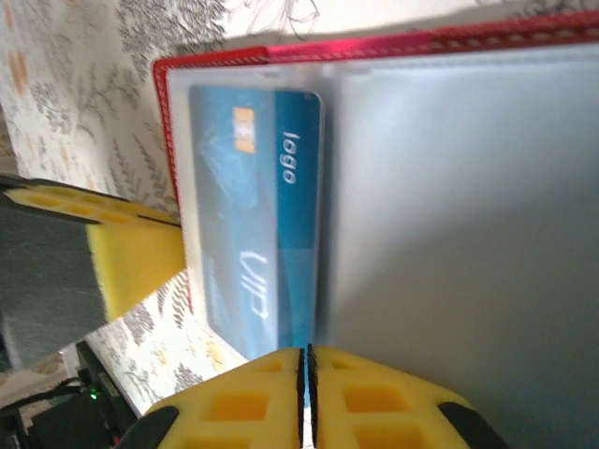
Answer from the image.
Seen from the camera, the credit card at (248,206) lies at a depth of 99 mm.
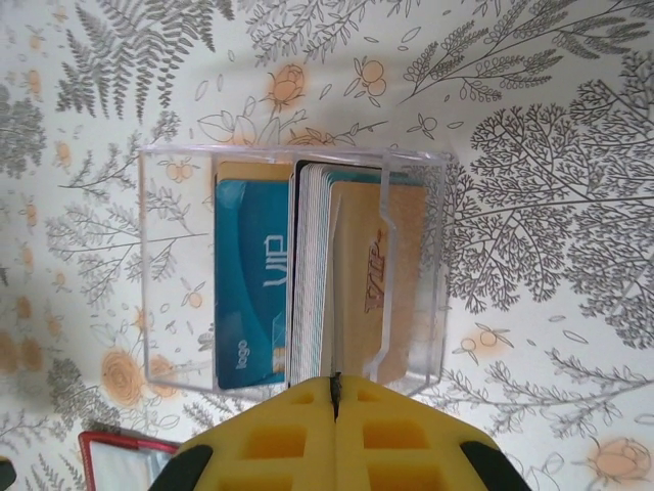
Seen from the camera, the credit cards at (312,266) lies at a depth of 140 mm.
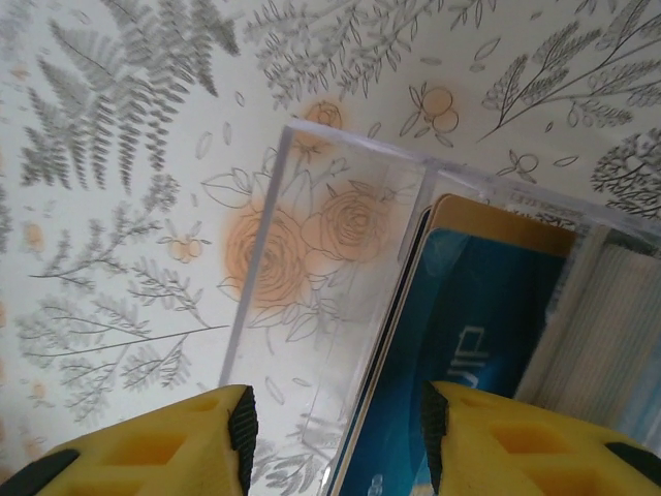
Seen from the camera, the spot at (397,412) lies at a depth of 93 mm.
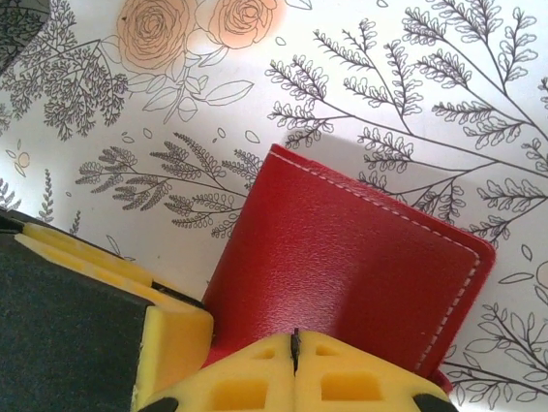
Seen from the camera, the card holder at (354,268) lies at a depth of 104 mm.
